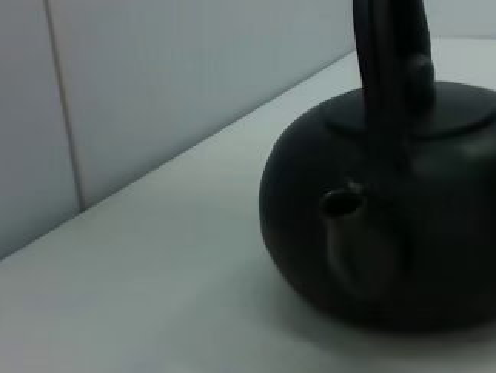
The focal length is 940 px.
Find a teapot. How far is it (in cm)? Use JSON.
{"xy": [422, 213], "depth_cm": 34.5}
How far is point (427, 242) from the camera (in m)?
0.35
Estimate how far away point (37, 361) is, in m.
0.41
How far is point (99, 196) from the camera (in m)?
0.58
